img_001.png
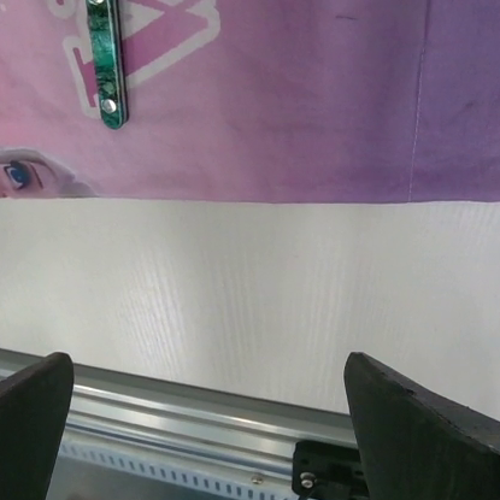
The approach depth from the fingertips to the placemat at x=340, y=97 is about 10.6 centimeters.
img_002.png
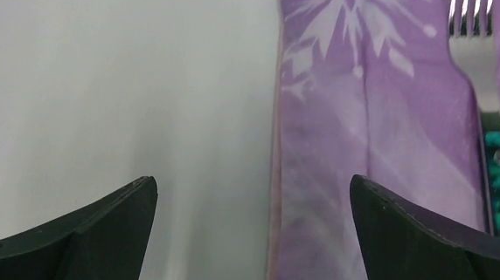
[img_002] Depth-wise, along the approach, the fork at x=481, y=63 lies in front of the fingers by 6.7 centimeters.
